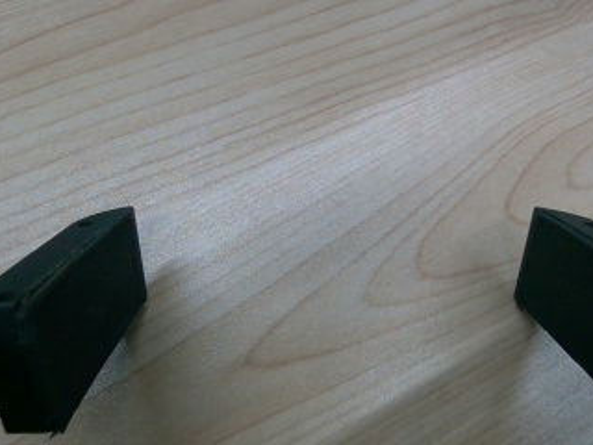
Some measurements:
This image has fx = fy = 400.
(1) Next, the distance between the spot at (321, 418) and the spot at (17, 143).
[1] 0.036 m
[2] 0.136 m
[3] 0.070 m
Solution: [2]
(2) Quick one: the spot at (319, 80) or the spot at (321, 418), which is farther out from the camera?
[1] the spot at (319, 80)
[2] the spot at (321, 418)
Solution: [1]
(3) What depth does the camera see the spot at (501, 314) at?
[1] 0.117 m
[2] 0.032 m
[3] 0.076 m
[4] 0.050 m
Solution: [1]
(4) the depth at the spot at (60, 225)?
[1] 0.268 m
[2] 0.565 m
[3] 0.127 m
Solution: [3]
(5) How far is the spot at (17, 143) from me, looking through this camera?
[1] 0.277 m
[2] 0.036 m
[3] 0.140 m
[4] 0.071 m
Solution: [3]
